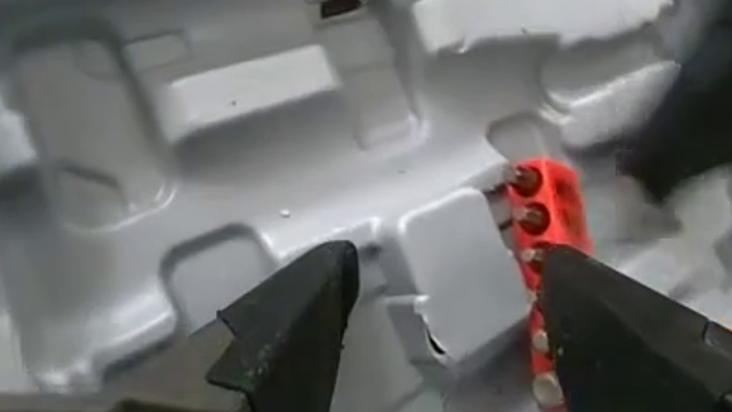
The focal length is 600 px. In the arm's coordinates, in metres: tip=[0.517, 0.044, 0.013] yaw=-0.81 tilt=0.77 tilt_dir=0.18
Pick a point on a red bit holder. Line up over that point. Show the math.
Red bit holder: pixel (549, 222)
Where the gripper would land: (439, 267)
Offset right in the image ≈ 0.021 m
Offset up in the image ≈ 0.009 m
Image right, in the arm's axes = (cos(yaw), sin(yaw)) = (cos(-0.81), sin(-0.81)) = (0.689, -0.724)
Image up, in the arm's axes = (-sin(yaw), cos(yaw)) = (0.724, 0.689)
Move = offset right · image right + offset up · image up = 0.021 · (0.689, -0.724) + 0.009 · (0.724, 0.689) = (0.021, -0.009) m
Target = tip + move = (0.517, 0.044) + (0.021, -0.009) = (0.538, 0.035) m
Distance to move = √(0.021² + (-0.009)²) = 0.023 m
Already lined up (within 0.02 m)? 0.023 ≥ 0.02, so no
